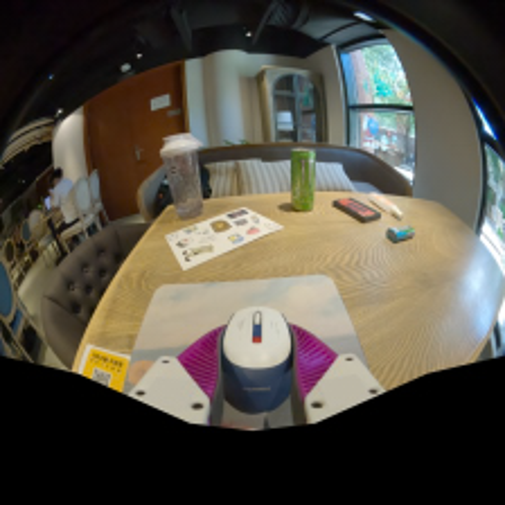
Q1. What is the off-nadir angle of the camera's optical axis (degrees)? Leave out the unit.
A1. 56

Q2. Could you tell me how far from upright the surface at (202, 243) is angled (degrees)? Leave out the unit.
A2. 88

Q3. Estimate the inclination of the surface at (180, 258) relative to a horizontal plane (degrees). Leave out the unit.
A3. 0

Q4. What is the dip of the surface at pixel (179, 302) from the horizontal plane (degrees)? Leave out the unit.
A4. 0

